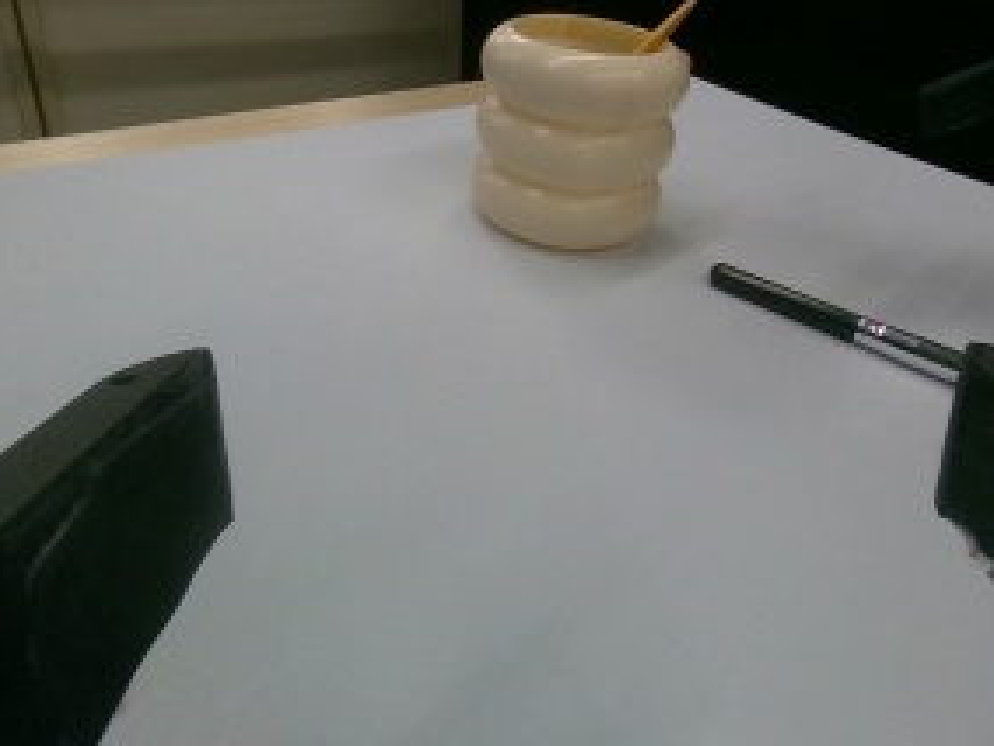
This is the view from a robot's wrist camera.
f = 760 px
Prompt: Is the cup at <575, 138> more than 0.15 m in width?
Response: no

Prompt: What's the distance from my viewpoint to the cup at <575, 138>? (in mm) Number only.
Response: 357

